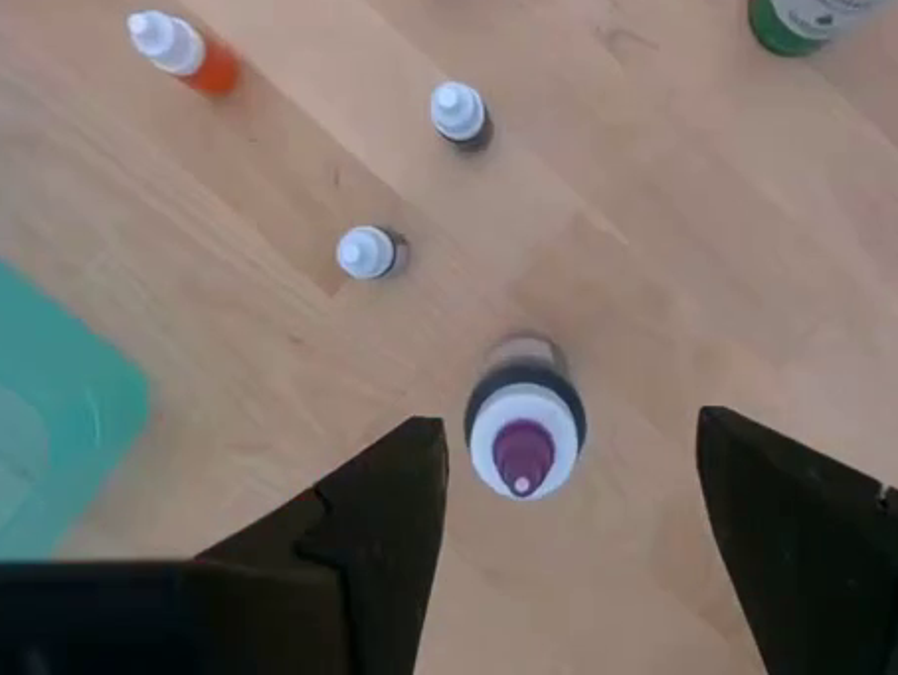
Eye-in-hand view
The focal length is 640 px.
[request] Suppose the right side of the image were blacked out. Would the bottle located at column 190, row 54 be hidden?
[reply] no
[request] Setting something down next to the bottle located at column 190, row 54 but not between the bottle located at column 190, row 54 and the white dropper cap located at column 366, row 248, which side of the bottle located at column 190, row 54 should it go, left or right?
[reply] left
